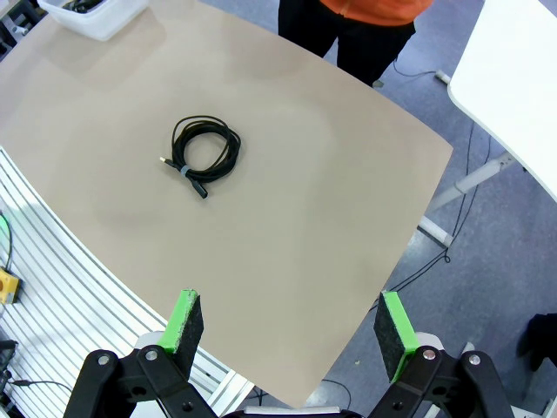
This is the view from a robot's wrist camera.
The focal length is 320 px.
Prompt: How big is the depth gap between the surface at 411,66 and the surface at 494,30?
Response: Just about 97.3 centimeters.

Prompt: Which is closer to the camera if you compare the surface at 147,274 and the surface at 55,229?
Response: The surface at 147,274 is closer to the camera.

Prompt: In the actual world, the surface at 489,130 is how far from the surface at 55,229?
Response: The distance is about 109.1 centimeters.

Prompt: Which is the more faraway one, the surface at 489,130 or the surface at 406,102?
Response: The surface at 406,102 is the more distant one.

